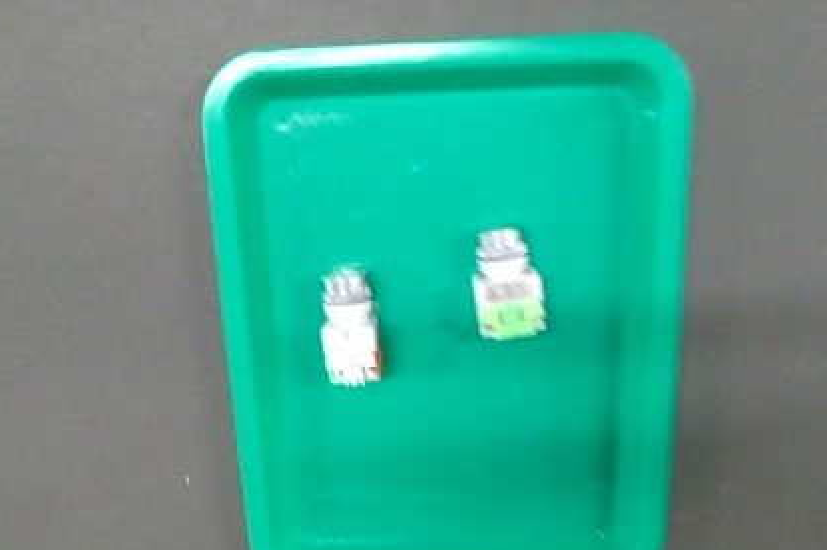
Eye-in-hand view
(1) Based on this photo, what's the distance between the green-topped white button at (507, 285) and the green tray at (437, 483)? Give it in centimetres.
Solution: 14 cm
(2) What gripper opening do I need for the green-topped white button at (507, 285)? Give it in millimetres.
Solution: 38 mm
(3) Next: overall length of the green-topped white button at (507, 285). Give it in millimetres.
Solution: 61 mm
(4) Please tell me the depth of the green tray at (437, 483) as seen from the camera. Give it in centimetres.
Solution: 51 cm
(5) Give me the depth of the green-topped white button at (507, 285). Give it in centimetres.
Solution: 44 cm
